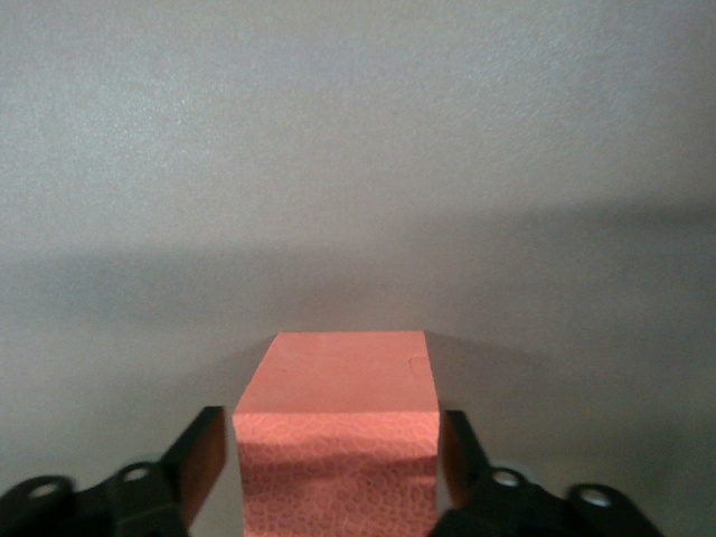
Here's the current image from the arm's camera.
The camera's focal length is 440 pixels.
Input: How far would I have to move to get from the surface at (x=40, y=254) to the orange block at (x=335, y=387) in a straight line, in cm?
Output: 13.9 cm
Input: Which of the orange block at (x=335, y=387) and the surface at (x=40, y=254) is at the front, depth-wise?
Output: the orange block at (x=335, y=387)
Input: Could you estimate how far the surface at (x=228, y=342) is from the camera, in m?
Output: 0.182 m
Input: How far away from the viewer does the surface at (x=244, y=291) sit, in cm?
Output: 17.6 cm
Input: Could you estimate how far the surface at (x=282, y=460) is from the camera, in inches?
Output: 4.8 in
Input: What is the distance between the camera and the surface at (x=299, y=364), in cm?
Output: 14.8 cm
